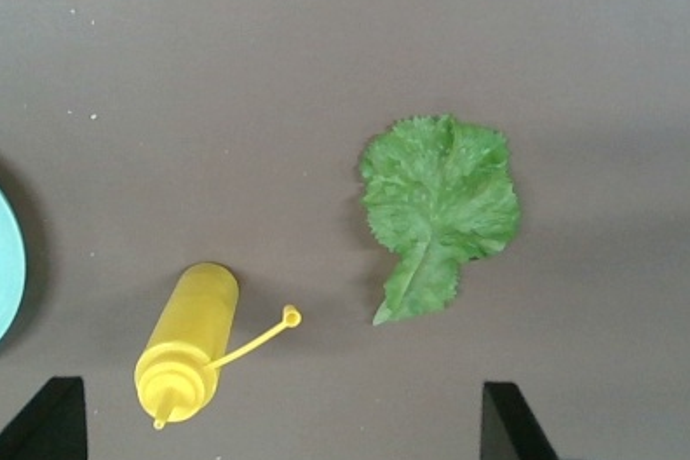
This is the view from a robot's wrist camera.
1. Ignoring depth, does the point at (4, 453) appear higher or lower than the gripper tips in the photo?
lower
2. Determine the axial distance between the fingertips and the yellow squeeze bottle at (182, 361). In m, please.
0.208
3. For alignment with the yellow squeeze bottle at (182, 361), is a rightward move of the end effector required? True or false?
false
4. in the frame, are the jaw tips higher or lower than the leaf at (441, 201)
lower
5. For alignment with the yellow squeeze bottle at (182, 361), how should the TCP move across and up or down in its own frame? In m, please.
left: 0.074, then down: 0.084
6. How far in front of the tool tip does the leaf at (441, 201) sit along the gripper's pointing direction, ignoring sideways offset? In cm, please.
33.5
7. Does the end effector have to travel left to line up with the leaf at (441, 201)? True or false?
false
